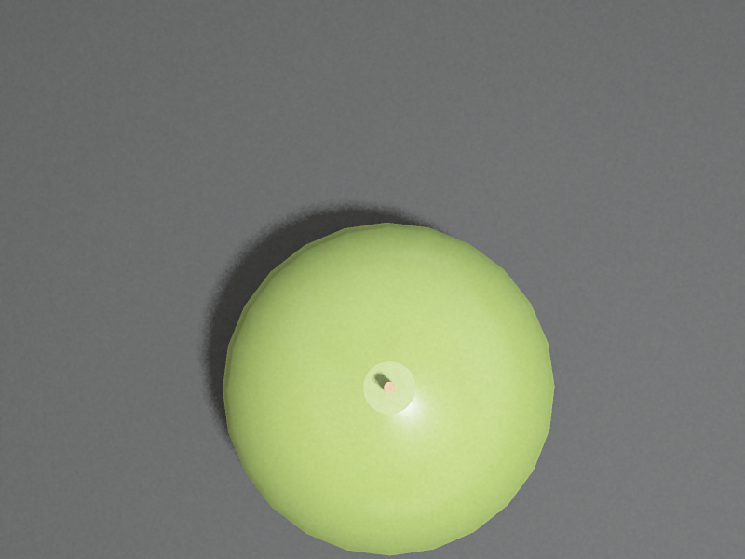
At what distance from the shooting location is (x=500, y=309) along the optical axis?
0.332 metres

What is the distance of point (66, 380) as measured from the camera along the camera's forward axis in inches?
15.42

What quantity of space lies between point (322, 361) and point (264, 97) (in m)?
0.103

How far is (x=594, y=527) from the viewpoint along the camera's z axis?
388 mm

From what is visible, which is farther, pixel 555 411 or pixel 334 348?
pixel 555 411

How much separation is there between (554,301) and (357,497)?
0.096m

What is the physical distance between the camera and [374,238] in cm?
33.9

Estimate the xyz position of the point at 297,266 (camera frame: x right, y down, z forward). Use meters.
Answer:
(-0.017, -0.003, 0.339)

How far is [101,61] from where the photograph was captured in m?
0.398

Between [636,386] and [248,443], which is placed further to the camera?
[636,386]

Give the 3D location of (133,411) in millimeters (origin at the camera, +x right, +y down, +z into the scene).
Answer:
(-63, 35, 391)

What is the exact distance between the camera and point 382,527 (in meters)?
0.329

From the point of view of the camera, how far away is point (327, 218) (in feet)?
1.295

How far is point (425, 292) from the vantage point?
12.82 inches

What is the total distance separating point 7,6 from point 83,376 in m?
0.103

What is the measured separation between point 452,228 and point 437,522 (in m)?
0.094

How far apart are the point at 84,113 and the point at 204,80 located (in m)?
0.034

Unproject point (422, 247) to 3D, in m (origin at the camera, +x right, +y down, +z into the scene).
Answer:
(0.011, -0.007, 0.335)

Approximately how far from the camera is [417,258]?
33.2 cm

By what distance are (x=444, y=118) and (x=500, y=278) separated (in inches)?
2.79

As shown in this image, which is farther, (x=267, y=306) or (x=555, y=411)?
(x=555, y=411)
